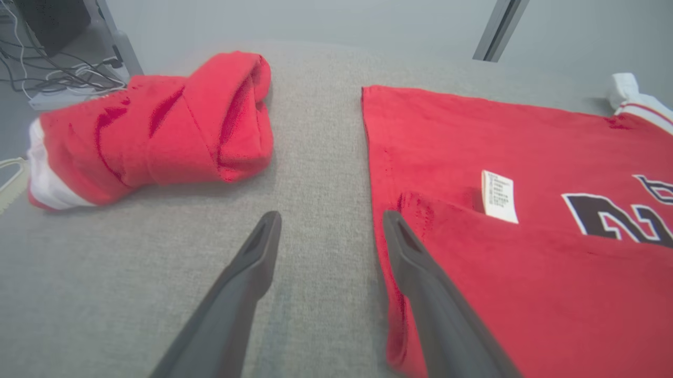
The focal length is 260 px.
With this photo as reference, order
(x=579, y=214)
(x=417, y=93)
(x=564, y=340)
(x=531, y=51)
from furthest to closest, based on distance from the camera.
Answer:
(x=531, y=51), (x=417, y=93), (x=579, y=214), (x=564, y=340)

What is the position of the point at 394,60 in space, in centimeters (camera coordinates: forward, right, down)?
(32.1, 7.3, -17.7)

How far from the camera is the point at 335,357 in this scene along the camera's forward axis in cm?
11.8

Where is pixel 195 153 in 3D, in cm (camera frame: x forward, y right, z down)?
(13.9, -7.6, -2.5)

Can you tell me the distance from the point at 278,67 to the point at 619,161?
1.094 feet

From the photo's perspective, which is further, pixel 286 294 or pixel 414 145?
pixel 414 145

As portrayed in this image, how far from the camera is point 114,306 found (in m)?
0.125

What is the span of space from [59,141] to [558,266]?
294 millimetres

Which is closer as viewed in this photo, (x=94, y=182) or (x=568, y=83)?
(x=94, y=182)

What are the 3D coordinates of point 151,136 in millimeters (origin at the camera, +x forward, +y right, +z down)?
(137, -100, -34)

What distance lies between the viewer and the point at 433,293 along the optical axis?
0.225ft

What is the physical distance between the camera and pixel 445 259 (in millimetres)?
141

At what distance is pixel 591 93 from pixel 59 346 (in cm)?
50.8

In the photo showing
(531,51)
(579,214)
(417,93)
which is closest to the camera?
(579,214)

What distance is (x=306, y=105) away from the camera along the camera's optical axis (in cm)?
23.4

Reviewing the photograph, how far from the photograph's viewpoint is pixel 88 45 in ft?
3.905

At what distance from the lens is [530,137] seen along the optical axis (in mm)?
214

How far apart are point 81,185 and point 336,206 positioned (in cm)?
14.9

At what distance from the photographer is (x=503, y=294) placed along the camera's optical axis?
134 millimetres

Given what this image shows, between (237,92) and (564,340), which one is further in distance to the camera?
(237,92)

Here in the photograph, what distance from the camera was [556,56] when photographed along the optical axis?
0.602 m

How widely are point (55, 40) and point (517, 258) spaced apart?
6.361 ft

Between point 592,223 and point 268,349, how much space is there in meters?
0.213
